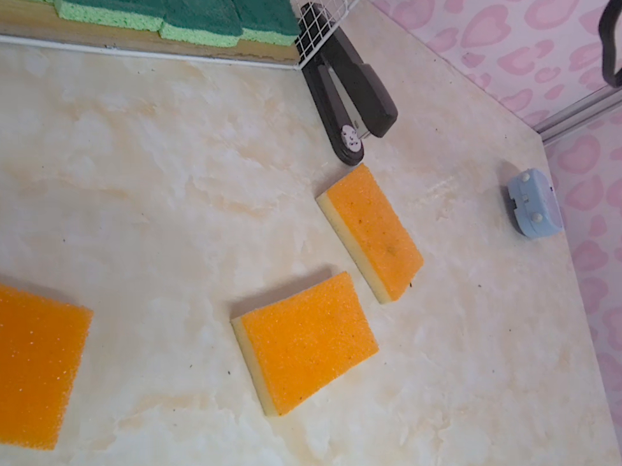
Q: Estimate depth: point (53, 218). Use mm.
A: The camera is 251 millimetres from point (53, 218).
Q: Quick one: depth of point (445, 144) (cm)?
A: I'd estimate 60.8 centimetres.
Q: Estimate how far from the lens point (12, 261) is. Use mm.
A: Around 230 millimetres.
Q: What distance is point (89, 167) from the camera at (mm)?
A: It's roughly 276 millimetres from the lens.
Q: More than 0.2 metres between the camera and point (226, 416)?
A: Yep.
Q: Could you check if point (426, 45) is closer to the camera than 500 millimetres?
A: Nope.
